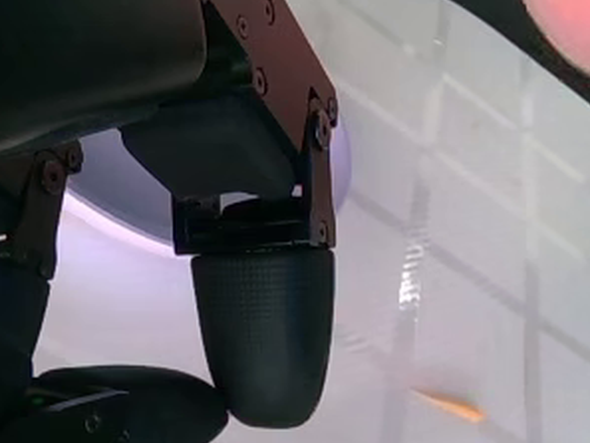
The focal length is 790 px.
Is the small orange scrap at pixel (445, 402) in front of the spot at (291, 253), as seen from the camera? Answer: Nope.
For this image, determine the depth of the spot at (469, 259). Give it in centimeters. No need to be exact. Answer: Its depth is about 48 cm.
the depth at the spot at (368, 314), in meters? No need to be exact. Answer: 0.39 m or so.
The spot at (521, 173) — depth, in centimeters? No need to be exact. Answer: Looks like 58 cm.
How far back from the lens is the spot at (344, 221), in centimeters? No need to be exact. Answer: 43 cm.
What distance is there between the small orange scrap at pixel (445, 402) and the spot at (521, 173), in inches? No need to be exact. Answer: 10 in or so.
